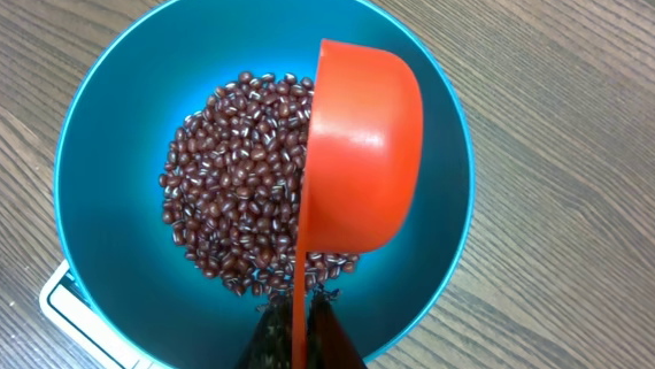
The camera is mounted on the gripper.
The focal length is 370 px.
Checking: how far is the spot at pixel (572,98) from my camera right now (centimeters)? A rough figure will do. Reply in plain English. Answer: 27 cm.
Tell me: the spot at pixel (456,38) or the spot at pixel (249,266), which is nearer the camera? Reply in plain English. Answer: The nearer one is the spot at pixel (249,266).
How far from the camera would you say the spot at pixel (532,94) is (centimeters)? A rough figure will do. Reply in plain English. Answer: Around 27 cm.
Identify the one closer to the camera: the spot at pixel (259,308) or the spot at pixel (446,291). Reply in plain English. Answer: It's the spot at pixel (259,308).
